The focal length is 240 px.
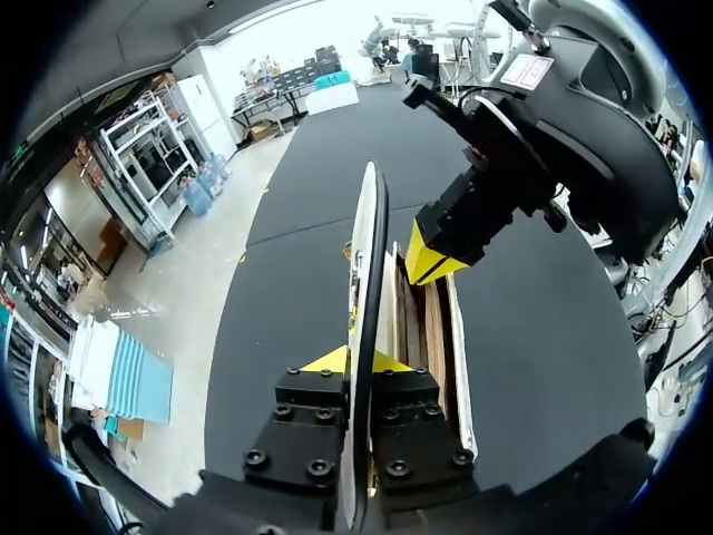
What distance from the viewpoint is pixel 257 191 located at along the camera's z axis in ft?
8.205

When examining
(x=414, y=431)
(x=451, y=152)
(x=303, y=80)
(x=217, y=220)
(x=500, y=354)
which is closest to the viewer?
(x=414, y=431)

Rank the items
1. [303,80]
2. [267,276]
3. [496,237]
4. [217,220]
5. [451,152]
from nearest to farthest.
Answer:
[496,237] < [267,276] < [451,152] < [217,220] < [303,80]

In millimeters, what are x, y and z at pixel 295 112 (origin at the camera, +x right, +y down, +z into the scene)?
(-1250, -3176, 4038)

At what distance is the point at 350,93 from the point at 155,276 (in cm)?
282.0

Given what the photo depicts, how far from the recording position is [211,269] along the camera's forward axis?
182.1 centimetres

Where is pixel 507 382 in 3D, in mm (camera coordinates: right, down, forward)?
(181, 141, 214)

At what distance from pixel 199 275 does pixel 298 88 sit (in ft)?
13.097

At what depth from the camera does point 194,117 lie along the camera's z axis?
282.1cm

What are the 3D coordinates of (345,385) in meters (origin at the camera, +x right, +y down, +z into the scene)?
(-0.004, 0.045, 0.080)

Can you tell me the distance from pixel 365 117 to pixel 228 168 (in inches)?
130.26

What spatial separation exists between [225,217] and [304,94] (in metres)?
3.274

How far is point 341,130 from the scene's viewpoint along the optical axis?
0.829 metres

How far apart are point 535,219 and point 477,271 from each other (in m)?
0.188

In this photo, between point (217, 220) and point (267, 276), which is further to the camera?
point (217, 220)

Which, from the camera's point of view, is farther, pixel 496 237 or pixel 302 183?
pixel 302 183

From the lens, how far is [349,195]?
1.688 ft

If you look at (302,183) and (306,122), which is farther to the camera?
(306,122)

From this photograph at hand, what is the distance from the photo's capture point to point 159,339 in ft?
4.766

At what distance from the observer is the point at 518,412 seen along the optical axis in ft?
0.608

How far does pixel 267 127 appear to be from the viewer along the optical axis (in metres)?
4.074

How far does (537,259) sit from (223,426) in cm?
55.5

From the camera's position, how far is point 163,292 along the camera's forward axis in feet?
6.025
